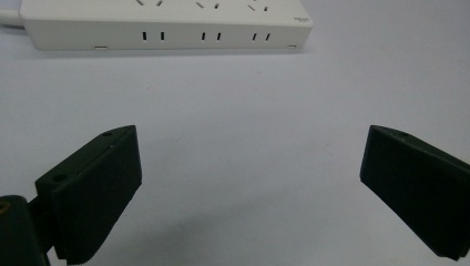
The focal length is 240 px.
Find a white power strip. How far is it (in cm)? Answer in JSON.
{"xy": [68, 24], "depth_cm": 15.3}
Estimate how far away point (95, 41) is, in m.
0.166
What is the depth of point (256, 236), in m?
0.131
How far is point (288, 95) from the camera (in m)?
0.191
